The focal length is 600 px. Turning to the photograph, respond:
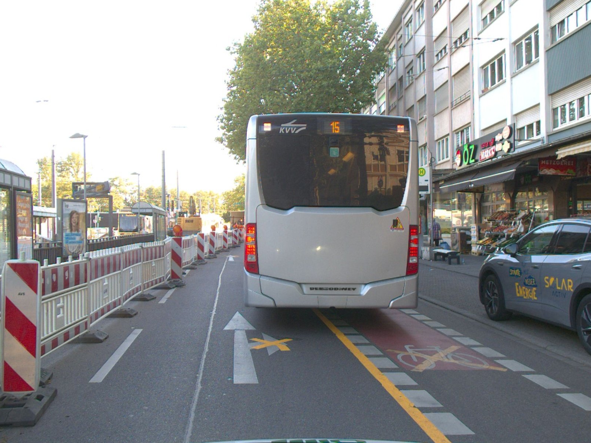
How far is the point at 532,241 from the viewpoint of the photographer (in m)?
8.78

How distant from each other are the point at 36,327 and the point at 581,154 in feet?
58.1

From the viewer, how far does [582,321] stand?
7439mm

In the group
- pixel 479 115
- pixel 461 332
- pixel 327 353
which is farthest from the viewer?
pixel 479 115

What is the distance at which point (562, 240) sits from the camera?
316 inches

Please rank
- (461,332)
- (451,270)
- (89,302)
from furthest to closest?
(451,270)
(461,332)
(89,302)

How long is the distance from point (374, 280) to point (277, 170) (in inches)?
77.2

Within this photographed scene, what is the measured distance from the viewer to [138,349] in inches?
288

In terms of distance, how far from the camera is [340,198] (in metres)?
8.23

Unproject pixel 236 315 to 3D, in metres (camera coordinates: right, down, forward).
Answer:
(-0.99, 1.52, 10.08)

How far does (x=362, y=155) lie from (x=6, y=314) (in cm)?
504

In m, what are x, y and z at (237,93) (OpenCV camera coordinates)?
(-4.39, -9.23, 45.18)

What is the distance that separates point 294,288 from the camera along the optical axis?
323 inches

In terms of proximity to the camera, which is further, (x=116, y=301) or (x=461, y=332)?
(x=116, y=301)

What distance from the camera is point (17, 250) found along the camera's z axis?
13.2 metres

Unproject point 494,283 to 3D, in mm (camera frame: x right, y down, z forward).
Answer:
(3327, 986, 10006)

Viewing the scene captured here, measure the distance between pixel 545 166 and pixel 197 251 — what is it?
13003 millimetres

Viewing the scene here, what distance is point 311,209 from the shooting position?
27.0 feet

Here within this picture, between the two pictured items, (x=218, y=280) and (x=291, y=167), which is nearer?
(x=291, y=167)

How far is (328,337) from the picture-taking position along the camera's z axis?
8.09 m

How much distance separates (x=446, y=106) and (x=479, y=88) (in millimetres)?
5364

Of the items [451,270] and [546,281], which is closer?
[546,281]

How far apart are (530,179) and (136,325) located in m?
18.1
